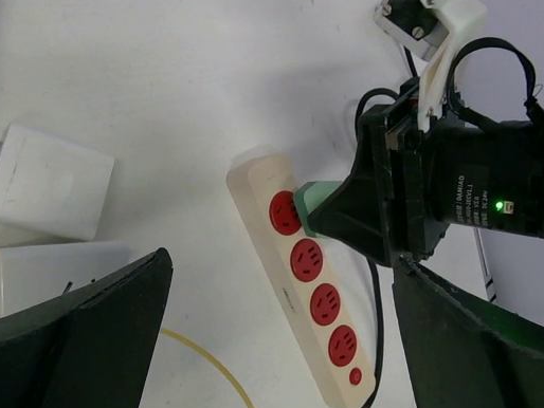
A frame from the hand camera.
[request] Someone faces the lens and wants the white power strip at (261, 185). Starting from the white adapter at (48, 184), which way should they reach, their right or left?
[reply] left
[request] If a scanner bar swept this photo starting at its right side, which would it pass over later, the white adapter at (48, 184) or the white power strip at (261, 185)?
[reply] the white adapter
